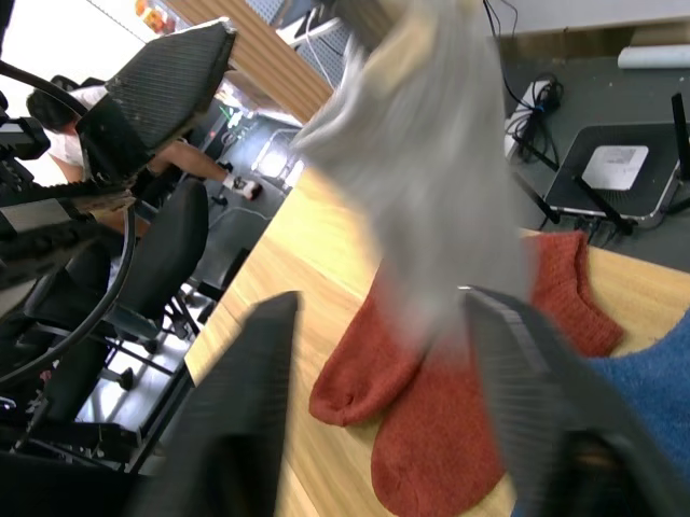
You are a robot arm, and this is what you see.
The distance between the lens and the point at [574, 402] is 6.0cm.
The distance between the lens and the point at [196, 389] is 6.8cm.
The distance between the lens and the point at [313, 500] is 32.0cm.
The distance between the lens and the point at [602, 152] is 96.1cm.
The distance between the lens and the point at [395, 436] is 28.6cm.
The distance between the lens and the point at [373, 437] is 31.0cm.
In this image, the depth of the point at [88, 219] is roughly 16.2cm.
